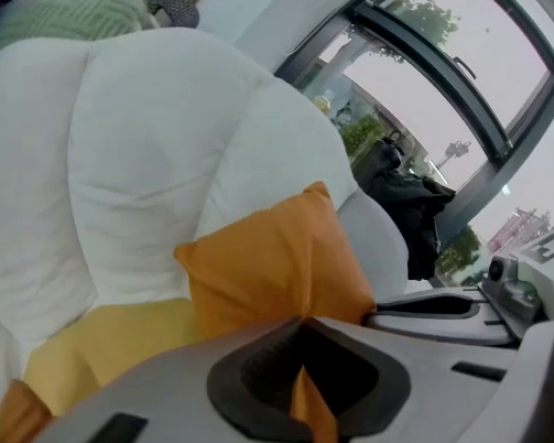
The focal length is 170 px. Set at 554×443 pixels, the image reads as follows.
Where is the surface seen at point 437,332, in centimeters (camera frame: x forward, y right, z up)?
(5.8, 9.4, -6.5)

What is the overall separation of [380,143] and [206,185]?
407 millimetres

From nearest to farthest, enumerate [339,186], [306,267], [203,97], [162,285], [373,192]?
[306,267]
[203,97]
[162,285]
[339,186]
[373,192]

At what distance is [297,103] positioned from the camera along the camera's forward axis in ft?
0.798

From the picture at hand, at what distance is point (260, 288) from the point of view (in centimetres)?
12.0

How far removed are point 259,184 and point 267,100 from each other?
0.131 meters

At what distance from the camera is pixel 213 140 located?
201 mm

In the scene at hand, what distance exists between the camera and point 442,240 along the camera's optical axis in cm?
47.8

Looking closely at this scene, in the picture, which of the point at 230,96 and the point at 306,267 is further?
the point at 230,96

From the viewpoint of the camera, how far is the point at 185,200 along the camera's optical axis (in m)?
0.199

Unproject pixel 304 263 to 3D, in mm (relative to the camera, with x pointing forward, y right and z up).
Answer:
(119, 20, -32)

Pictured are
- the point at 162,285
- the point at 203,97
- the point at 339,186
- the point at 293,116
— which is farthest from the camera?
the point at 339,186

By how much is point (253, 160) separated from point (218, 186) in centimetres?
5.8

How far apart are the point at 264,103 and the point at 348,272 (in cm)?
25.2

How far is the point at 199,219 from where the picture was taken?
0.227 meters

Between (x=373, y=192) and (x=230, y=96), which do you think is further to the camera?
(x=373, y=192)

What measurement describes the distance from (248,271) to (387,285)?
262 mm

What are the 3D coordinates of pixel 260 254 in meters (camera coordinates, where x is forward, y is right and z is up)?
(0.125, -0.013, -0.025)

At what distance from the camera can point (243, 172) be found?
22.0 centimetres

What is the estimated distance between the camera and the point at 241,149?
0.219 meters

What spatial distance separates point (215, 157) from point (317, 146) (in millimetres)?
153

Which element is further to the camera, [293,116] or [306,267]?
[293,116]

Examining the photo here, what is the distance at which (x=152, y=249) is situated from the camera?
189 mm
